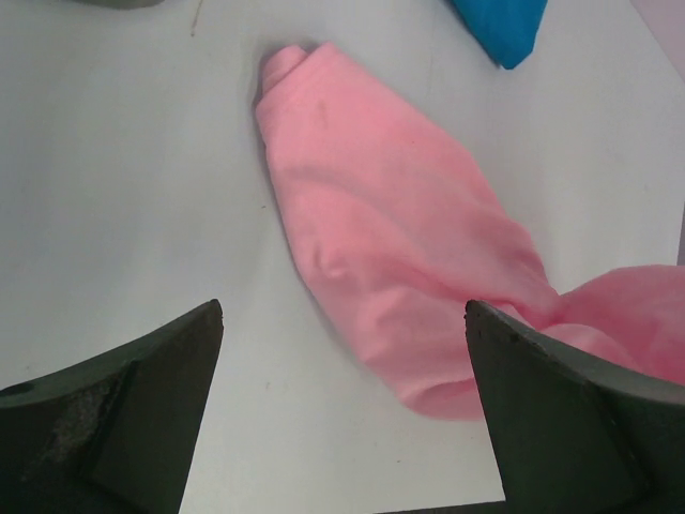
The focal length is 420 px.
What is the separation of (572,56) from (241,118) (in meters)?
0.45

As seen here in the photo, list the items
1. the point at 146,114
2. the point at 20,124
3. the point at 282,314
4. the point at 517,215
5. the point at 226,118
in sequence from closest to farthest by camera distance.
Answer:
1. the point at 20,124
2. the point at 146,114
3. the point at 226,118
4. the point at 282,314
5. the point at 517,215

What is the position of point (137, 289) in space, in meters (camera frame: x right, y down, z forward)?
(-0.122, 0.017, 0.243)

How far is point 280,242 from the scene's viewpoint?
29.5 cm

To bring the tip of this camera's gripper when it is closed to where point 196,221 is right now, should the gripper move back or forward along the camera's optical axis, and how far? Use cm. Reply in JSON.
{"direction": "forward", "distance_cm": 11.2}

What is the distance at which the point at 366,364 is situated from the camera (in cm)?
32.3

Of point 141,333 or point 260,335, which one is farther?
point 260,335

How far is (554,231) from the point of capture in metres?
0.50

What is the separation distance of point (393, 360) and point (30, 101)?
0.28m

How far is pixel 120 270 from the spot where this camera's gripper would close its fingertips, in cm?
15.5

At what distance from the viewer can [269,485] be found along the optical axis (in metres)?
0.29

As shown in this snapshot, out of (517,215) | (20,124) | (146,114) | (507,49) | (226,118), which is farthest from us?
(517,215)

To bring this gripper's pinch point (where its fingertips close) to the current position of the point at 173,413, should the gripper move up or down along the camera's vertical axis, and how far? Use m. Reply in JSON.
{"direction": "down", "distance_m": 0.022}

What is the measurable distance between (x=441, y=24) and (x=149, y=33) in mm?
261

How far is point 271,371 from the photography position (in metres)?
0.29

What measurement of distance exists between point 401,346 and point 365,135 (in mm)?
169

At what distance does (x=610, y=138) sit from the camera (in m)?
0.58

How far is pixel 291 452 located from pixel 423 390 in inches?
4.29

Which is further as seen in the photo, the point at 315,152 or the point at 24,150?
the point at 315,152

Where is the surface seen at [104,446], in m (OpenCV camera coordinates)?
(-0.045, 0.035, 0.077)

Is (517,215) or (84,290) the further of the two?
(517,215)

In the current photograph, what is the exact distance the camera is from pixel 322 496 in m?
0.32

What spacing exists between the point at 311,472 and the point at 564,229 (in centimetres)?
40.9

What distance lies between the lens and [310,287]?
309mm

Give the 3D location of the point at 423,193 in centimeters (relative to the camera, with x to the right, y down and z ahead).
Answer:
(6.8, -5.9, 37.1)

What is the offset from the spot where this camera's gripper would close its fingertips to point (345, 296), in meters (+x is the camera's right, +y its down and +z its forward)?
(0.001, 0.009, 0.167)

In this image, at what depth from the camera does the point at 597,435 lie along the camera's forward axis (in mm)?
71
